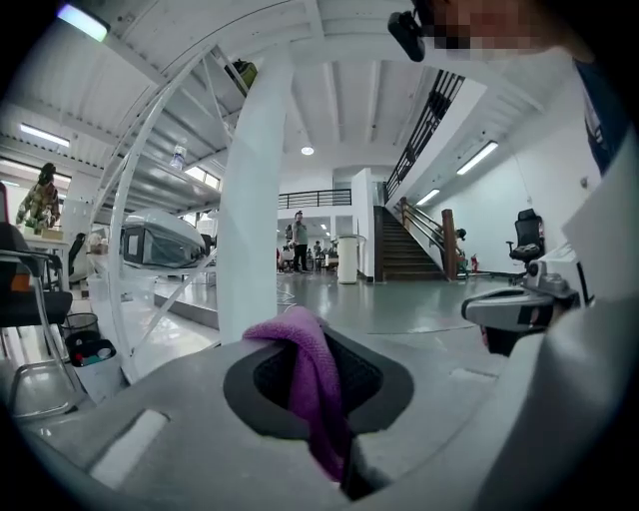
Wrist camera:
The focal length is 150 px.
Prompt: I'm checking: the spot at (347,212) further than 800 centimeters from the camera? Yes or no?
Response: no

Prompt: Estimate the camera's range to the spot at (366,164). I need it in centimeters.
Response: Approximately 600.1 centimeters.

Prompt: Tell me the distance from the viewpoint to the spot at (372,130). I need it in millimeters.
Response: The depth is 5059 millimeters.

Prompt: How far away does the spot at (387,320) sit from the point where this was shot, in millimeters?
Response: Close to 825 millimeters.

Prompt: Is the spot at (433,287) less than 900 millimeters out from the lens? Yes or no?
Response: no

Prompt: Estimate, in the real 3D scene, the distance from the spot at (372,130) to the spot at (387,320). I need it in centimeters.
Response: Around 724.7 centimeters.

